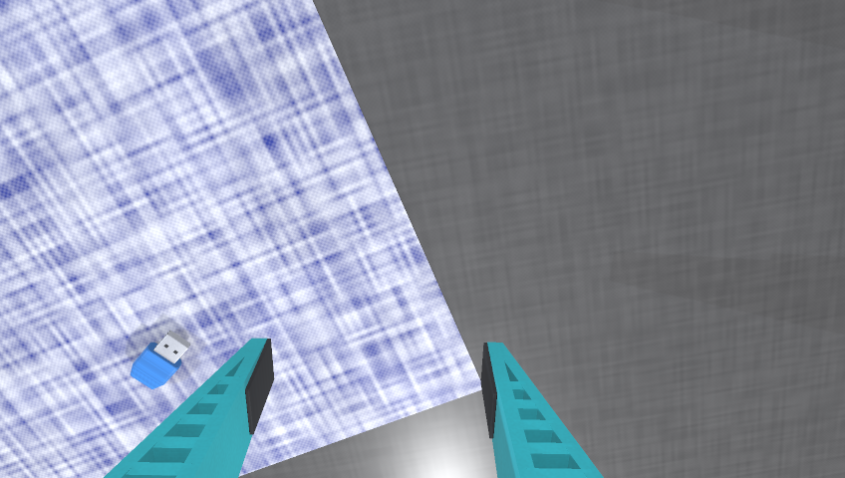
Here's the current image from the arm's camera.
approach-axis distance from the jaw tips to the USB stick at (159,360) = 0.095 meters.
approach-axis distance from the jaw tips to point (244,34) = 0.106 meters.
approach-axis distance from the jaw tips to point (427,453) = 0.108 meters.
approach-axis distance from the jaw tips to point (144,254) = 0.103 meters.
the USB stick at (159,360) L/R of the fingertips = Left.
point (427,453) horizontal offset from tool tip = Right 0.017 meters.
